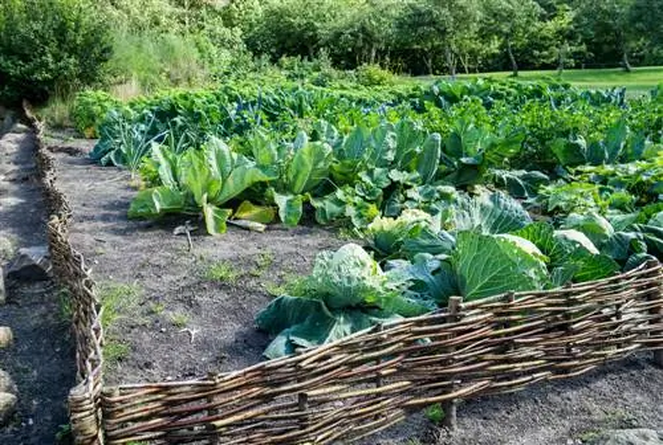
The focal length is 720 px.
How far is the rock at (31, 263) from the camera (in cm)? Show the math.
Opposite edges: (7, 266), (51, 266)
True size ≈ 30.9 cm
Apparent size = 51 - 7 = 44 px
Distance from the camera = focal length · true size / apparent size = 720 · 30.9 / 44 = 505.6 cm
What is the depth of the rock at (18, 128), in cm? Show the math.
Opposite edges: (11, 128), (31, 131)
True size ≈ 37.3 cm
Apparent size = √((31 - 11)² + (131 - 128)²) = 20 px
Distance from the camera = focal length · true size / apparent size = 720 · 37.3 / 20 = 1342.8 cm
